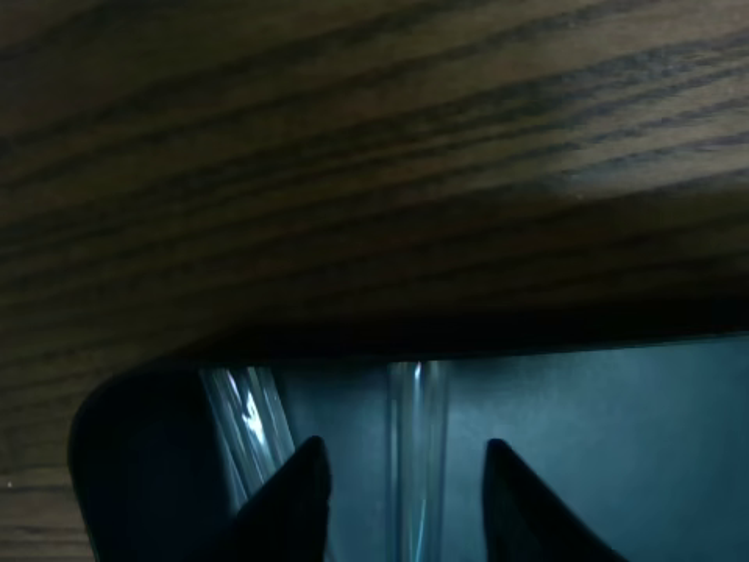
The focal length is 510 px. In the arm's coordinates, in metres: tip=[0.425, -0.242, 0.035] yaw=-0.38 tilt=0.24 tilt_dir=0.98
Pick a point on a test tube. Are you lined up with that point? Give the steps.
Test tube: at (415, 397)
Where the gripper would land: (404, 382)
Offset right in the picture: about 0.003 m
Offset up in the picture: about -0.005 m
Picture right, in the arm's axes = (cos(yaw), sin(yaw)) = (cos(-0.38), sin(-0.38)) = (0.929, -0.371)
Picture up, in the arm's axes = (-sin(yaw), cos(yaw)) = (0.371, 0.929)
Move = offset right * picture right + offset up * picture up = 0.003 * (0.929, -0.371) + (-0.005) * (0.371, 0.929) = (0.001, -0.006) m
Goal = tip + move = (0.425, -0.242) + (0.001, -0.006) = (0.426, -0.248) m
Length of the move = sqrt(0.001^2 + (-0.006)^2) = 0.006 m
Lined up (within 0.02 m)? 0.006 < 0.02, so yes
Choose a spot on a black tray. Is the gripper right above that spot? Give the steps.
Black tray: at (662, 422)
Where the gripper would land: (404, 382)
Offset right in the picture: about 0.071 m
Offset up in the picture: about -0.013 m
Picture right, in the arm's axes = (cos(yaw), sin(yaw)) = (cos(-0.38), sin(-0.38)) = (0.929, -0.371)
Picture up, in the arm's axes = (-sin(yaw), cos(yaw)) = (0.371, 0.929)
Move = offset right * picture right + offset up * picture up = 0.071 * (0.929, -0.371) + (-0.013) * (0.371, 0.929) = (0.061, -0.038) m
Goal = tip + move = (0.425, -0.242) + (0.061, -0.038) = (0.486, -0.280) m
Length of the move = sqrt(0.061^2 + (-0.038)^2) = 0.072 m
Lined up (within 0.02 m)? 0.072 >= 0.02, so no
